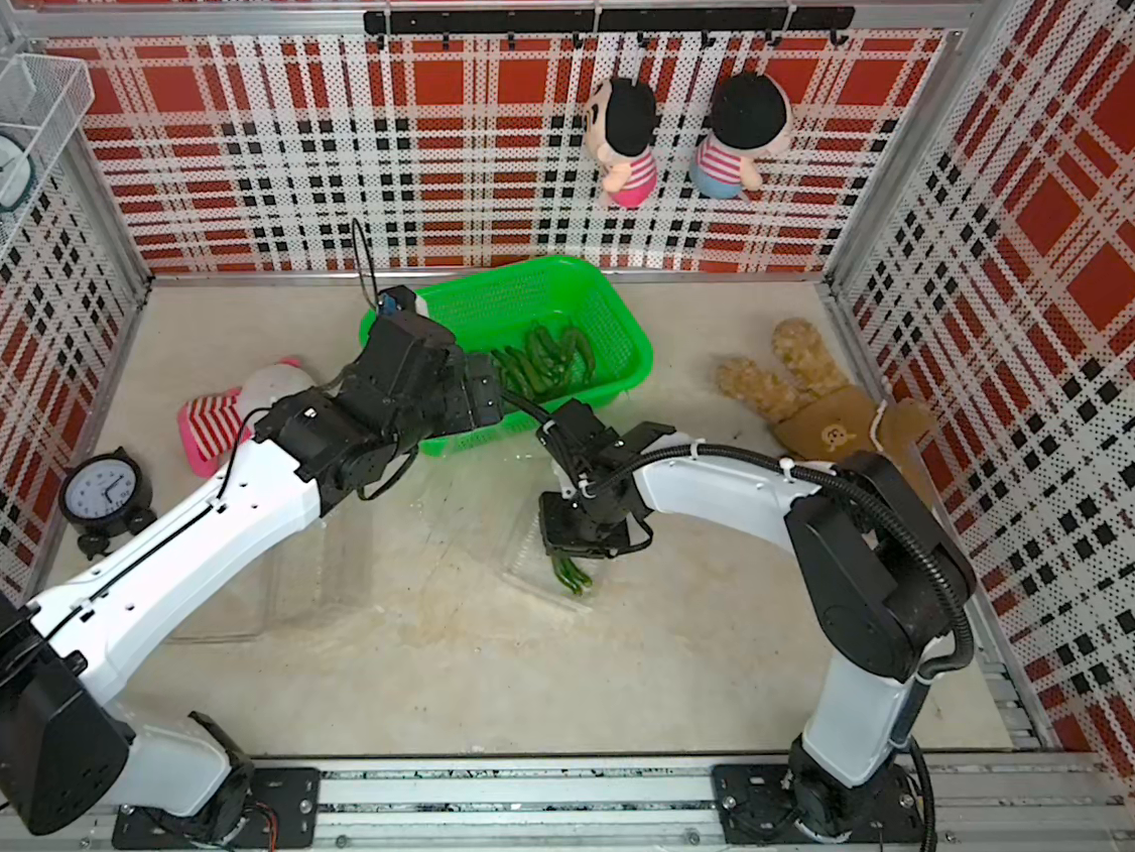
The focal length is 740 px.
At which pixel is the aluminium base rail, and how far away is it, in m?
(398, 850), 0.735 m
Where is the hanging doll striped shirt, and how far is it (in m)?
(750, 116), 0.940 m
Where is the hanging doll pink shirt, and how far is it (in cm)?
(622, 116), 93.6 cm
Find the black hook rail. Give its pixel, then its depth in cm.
(506, 22), 90.1 cm
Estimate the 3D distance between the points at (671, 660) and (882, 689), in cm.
35.0
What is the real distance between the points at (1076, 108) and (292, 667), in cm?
106.6
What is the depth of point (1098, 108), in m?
0.775
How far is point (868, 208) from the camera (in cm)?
114.3
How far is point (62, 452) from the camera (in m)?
1.059
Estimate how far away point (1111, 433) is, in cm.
76.1
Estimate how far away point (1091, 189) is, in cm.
78.3
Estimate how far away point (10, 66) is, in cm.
87.9
